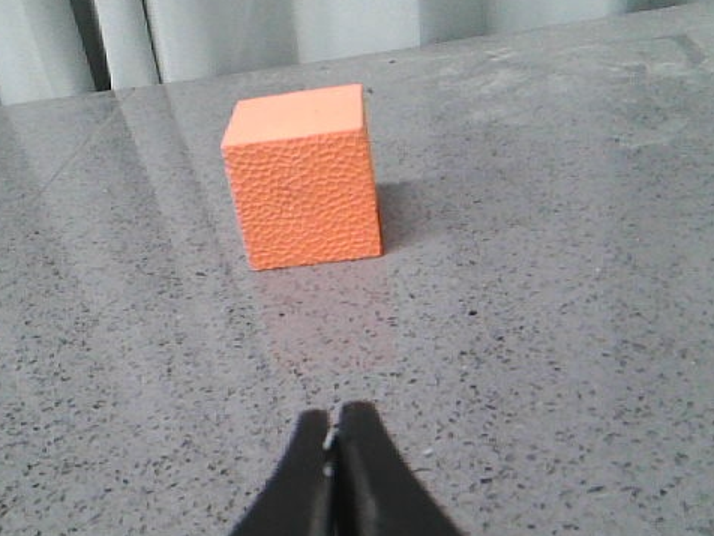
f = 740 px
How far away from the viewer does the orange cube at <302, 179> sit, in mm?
Around 304 mm.
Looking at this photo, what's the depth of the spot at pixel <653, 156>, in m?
It's roughly 0.374 m from the lens.
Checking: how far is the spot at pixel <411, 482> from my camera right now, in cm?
Approximately 8.9 cm.
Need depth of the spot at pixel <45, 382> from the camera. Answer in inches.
I'd estimate 10.8 in.
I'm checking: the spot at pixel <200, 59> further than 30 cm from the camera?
Yes
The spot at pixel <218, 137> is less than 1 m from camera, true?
Yes
